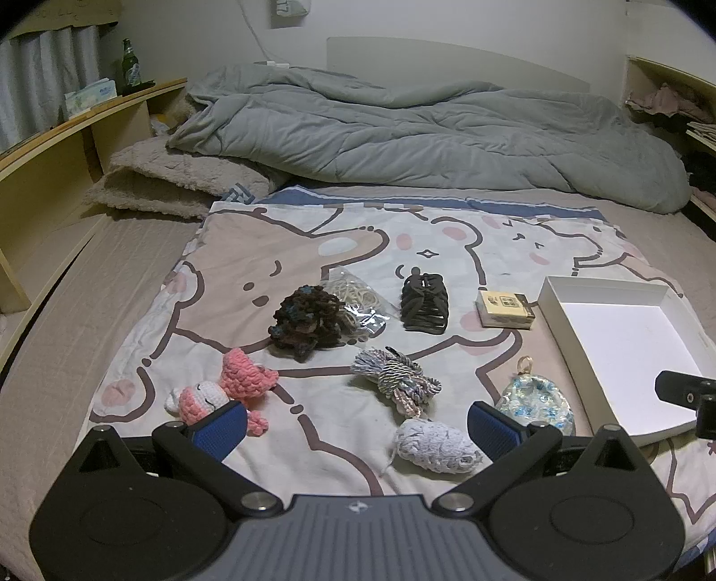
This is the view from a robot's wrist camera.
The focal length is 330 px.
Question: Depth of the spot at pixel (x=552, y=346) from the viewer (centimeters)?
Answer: 40.1 cm

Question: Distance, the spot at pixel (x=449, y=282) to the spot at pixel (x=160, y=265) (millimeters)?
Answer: 523 mm

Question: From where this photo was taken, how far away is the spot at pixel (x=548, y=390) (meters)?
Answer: 0.308 m

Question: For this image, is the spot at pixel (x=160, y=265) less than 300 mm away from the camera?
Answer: no

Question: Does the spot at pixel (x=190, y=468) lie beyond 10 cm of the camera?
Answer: no

